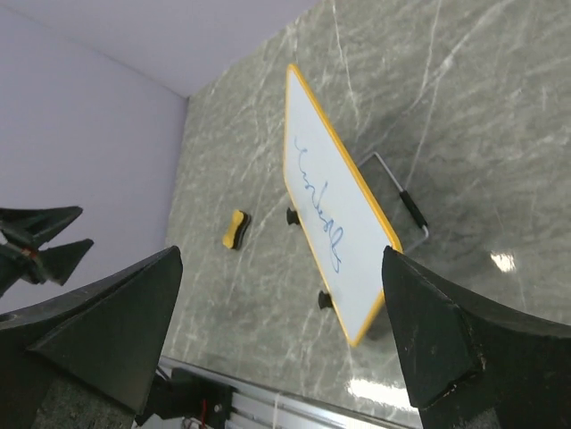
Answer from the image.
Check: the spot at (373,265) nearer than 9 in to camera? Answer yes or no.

no

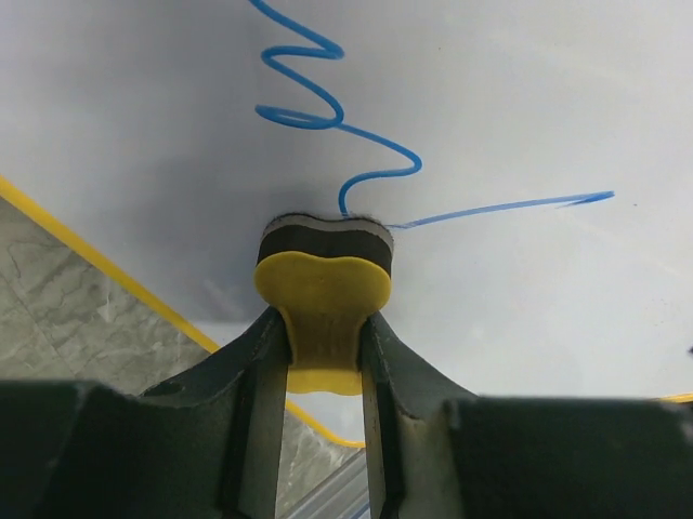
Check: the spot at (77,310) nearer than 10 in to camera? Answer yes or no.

yes

